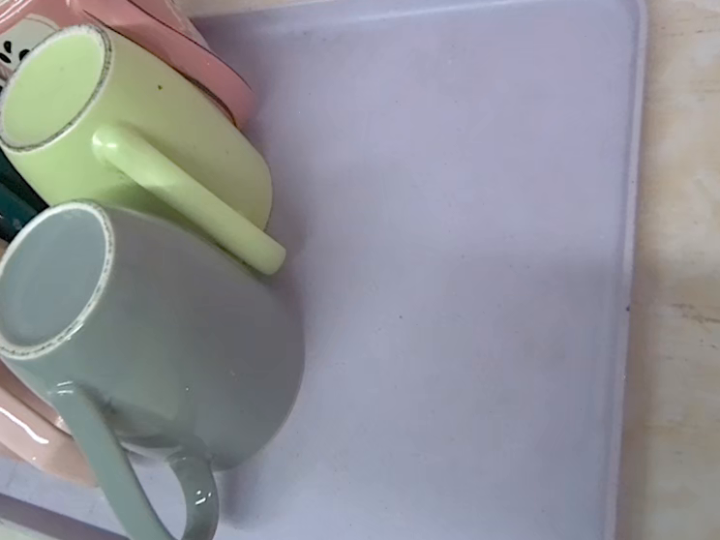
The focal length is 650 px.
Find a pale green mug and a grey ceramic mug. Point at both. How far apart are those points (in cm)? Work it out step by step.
Pale green mug: pixel (111, 130), depth ≈ 24.4 cm
Grey ceramic mug: pixel (131, 323), depth ≈ 20.7 cm
Difference across the image ≈ 6.6 cm
Depth difference = 24.4 - 20.7 = 3.7 cm
Straight-line distance = sqrt(difference across the image^2 + depth difference^2) = sqrt(6.6^2 + 3.7^2) = 7.6 cm
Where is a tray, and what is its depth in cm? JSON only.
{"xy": [414, 533], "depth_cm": 23.4}
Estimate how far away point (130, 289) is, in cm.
20.7
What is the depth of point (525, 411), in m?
0.237
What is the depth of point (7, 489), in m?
0.318
